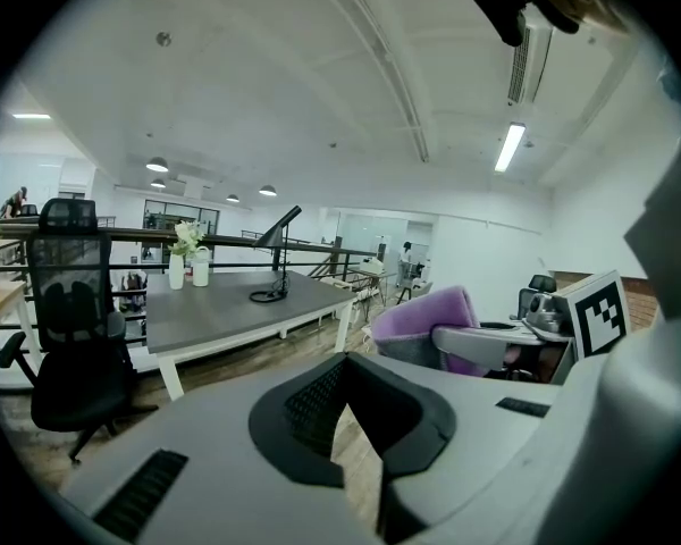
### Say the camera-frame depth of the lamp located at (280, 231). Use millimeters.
828 mm

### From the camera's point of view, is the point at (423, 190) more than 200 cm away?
yes

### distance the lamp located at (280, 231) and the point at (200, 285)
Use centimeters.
54.4 cm

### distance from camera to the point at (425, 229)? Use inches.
204.3 in

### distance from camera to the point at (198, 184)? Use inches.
170.9 in

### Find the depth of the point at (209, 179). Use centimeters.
460.7 cm

